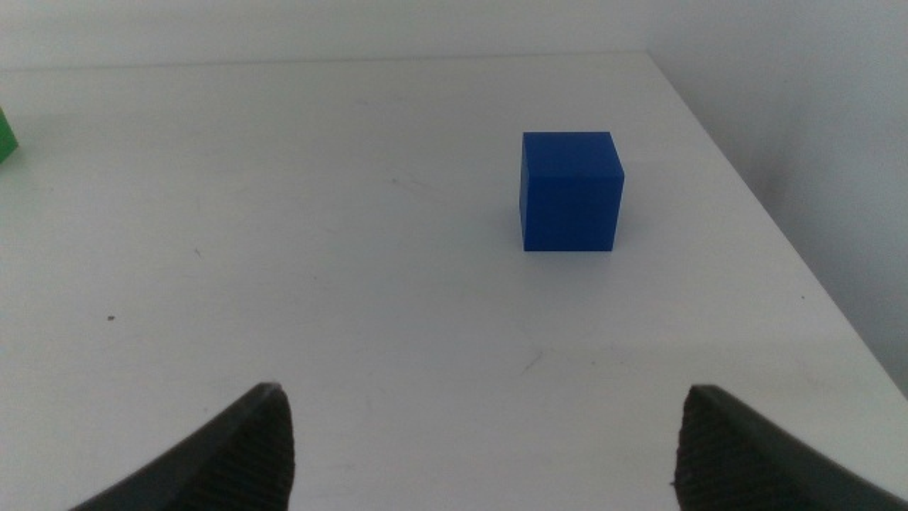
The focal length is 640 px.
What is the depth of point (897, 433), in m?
0.268
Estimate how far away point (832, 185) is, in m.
0.543
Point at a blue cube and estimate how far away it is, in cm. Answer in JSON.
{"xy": [572, 172], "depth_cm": 34.4}
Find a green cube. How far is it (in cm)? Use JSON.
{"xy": [7, 139], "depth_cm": 46.4}
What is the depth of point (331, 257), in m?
0.370
